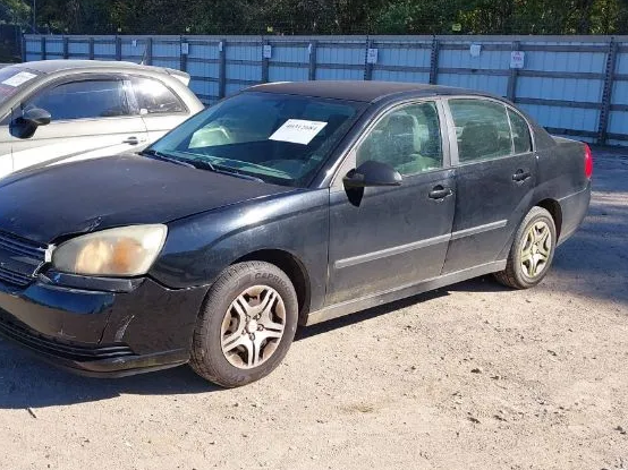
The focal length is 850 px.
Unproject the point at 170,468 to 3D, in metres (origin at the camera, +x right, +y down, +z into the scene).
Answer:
(-0.63, 1.02, 3.69)

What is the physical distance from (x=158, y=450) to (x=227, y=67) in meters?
20.7

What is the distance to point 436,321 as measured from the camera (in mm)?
5819

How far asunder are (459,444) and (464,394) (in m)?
0.60

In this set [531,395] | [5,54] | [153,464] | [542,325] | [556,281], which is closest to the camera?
[153,464]

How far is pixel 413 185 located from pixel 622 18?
67.7 feet

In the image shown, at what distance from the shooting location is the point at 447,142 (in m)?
5.66

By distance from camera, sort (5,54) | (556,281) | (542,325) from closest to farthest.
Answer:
(542,325)
(556,281)
(5,54)

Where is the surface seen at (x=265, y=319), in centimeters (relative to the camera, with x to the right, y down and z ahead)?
(-26, 46, 453)

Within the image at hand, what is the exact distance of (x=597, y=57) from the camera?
16163 millimetres

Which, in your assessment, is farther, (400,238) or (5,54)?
(5,54)

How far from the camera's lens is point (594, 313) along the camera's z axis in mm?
6134

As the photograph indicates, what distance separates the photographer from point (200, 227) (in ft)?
13.9

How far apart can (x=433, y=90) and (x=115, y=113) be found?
128 inches

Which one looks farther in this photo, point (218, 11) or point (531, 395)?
point (218, 11)

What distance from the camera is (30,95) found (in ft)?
24.0

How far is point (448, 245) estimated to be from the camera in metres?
5.63

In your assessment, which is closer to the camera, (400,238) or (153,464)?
(153,464)

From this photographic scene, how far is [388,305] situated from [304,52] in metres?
16.3

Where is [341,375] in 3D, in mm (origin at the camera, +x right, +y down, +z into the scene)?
(158, 801, 4813)

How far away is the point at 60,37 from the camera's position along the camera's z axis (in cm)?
3104

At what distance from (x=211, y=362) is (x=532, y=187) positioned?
3.10 m

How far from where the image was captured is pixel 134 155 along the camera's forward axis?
219 inches
